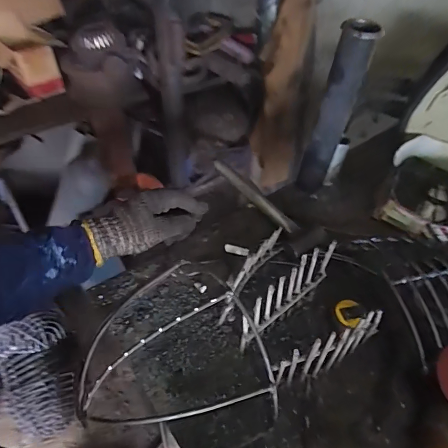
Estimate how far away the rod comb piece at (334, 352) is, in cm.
44.0
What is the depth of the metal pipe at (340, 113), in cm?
58.6
